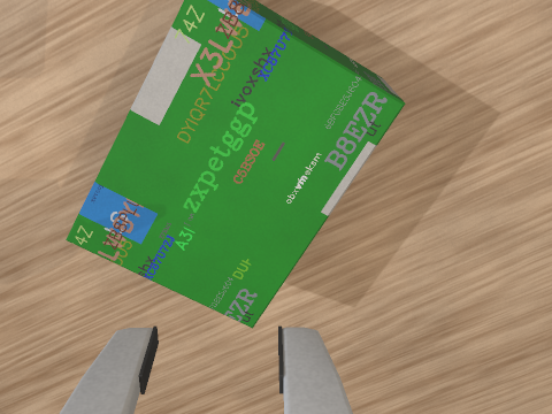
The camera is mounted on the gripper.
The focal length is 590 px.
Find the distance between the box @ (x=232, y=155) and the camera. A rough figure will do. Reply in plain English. In camera coordinates, the box @ (x=232, y=155) has a depth of 0.20 m.
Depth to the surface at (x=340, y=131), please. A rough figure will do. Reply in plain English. From the viewpoint of this photo, the surface at (x=340, y=131) is 0.20 m away.
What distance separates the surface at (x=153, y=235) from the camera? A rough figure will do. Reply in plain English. The distance from the camera to the surface at (x=153, y=235) is 0.22 m.
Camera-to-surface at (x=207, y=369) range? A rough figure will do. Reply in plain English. The z-distance from the camera to the surface at (x=207, y=369) is 0.30 m.
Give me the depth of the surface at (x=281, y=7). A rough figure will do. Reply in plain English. The depth at the surface at (x=281, y=7) is 0.23 m.
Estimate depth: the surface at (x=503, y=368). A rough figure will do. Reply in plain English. The depth at the surface at (x=503, y=368) is 0.30 m.
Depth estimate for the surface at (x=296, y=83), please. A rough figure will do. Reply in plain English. Relative to the camera, the surface at (x=296, y=83) sits at a depth of 0.19 m.
